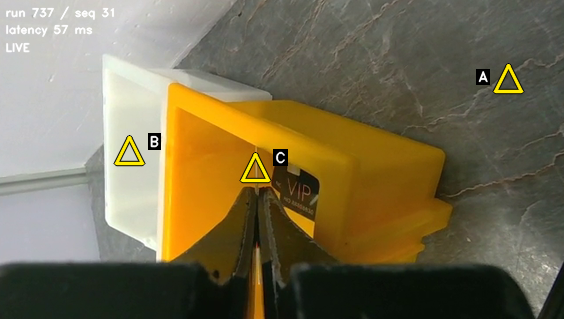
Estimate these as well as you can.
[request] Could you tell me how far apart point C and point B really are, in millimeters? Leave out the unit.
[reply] 129
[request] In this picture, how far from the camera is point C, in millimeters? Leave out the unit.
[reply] 226
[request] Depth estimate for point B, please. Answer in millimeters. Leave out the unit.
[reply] 298
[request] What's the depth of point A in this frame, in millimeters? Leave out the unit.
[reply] 146
